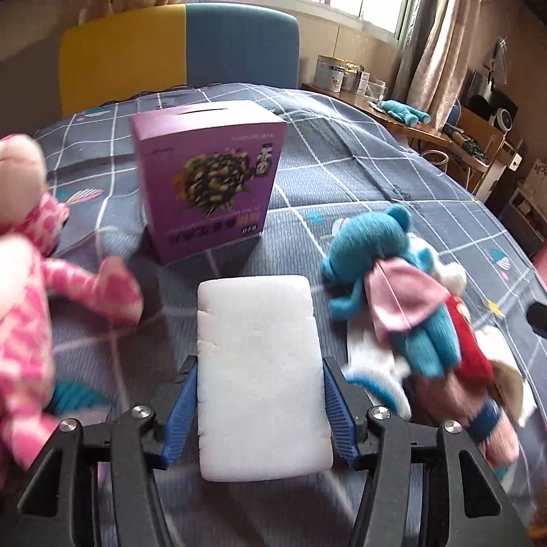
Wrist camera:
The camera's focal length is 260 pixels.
Looking at the picture, what's the actual width of the white sponge block near (259, 378), in inches? A rough figure will do. Answer in a sentence. Answer: In reality, the white sponge block near (259, 378) is 2 inches wide.
How long would a straight line from the white sponge block near (259, 378) to the pink cape near (380, 269) be, in inches? A rough figure will do. Answer in a sentence. Answer: The pink cape near (380, 269) lies at a distance from the white sponge block near (259, 378) of about 5 inches.
checking depth order, the white sponge block near (259, 378) or the purple carton near (211, 180) nearer the camera? Answer in a sentence. Answer: Looking at the white sponge block near (259, 378) and the purple carton near (211, 180), the camera sits closer to the white sponge block.
